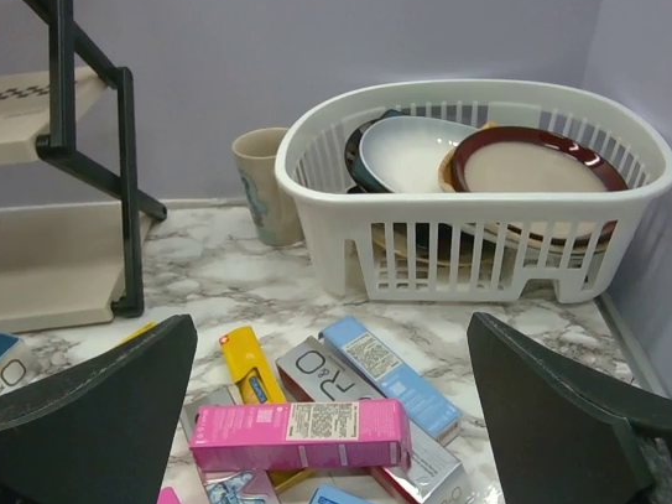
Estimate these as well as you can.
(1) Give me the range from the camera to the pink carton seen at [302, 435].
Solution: 14.2 in
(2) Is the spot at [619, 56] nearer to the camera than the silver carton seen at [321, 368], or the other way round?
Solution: The silver carton seen at [321, 368]
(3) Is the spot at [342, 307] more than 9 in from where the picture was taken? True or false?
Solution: True
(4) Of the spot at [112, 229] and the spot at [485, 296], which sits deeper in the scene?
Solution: The spot at [112, 229]
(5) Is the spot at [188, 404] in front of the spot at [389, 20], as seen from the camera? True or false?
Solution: True
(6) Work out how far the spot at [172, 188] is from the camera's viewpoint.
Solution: 31.7 in
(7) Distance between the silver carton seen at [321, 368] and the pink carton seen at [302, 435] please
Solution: 3.7 in
